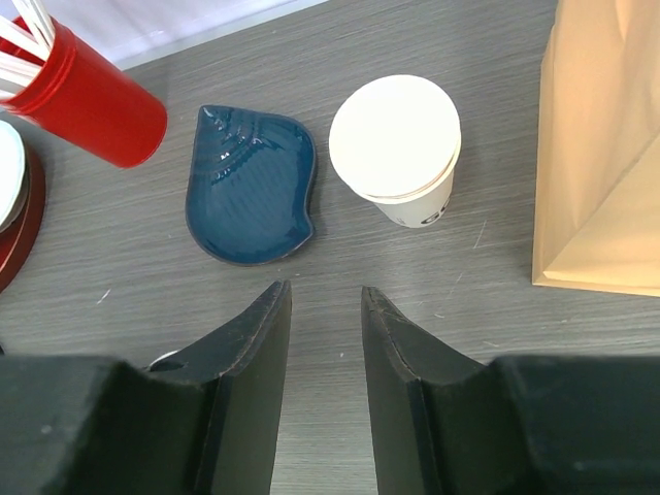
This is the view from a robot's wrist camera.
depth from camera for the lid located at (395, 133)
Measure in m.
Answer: 0.273 m.
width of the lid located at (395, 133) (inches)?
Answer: 3.5 in.
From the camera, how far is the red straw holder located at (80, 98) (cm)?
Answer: 41.8 cm.
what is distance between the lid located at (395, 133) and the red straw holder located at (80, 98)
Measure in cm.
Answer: 34.7 cm.
